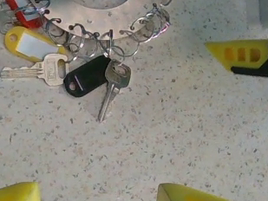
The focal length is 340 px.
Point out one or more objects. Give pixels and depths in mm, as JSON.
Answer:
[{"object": "speckled worktop", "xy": [250, 154], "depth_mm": 343}]

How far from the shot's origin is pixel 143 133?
0.952ft

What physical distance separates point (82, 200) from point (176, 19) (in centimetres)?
18.5

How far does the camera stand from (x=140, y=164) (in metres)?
0.285

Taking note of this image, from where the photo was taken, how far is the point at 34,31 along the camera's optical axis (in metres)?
0.255

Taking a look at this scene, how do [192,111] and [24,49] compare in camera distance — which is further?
[192,111]

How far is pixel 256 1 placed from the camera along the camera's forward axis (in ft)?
0.652

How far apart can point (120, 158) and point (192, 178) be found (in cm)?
7.2

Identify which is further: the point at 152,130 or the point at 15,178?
the point at 152,130

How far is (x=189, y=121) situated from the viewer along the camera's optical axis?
1.032ft

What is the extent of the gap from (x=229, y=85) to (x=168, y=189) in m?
0.272

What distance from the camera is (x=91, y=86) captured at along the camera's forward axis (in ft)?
0.881

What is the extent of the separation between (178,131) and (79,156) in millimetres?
94

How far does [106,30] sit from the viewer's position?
0.285m

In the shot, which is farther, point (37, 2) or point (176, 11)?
point (176, 11)

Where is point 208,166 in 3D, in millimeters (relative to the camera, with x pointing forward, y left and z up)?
(318, -66, -59)

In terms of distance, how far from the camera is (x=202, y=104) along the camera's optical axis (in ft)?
1.065

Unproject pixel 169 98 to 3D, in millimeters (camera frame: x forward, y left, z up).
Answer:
(308, -31, 2)
